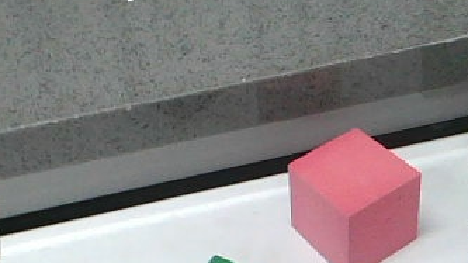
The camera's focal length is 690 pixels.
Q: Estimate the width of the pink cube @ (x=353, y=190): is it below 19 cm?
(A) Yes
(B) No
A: (A)
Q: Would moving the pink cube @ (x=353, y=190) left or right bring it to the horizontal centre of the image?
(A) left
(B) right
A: (A)
